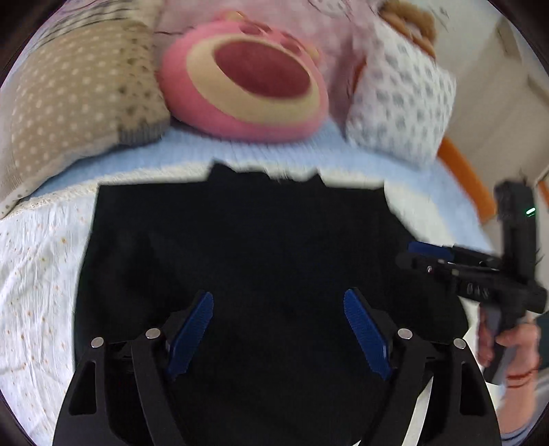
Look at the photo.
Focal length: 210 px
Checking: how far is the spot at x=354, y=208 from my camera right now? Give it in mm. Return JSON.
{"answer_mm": 302}
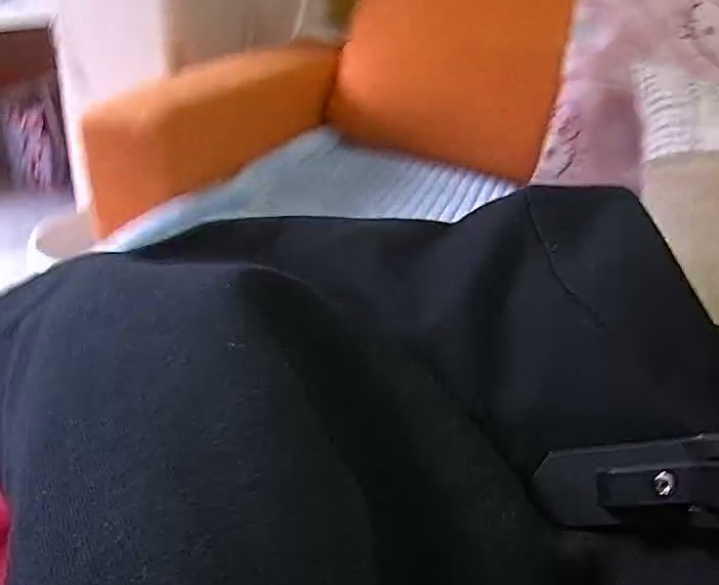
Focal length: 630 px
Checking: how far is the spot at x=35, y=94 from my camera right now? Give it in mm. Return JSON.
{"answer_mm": 1689}
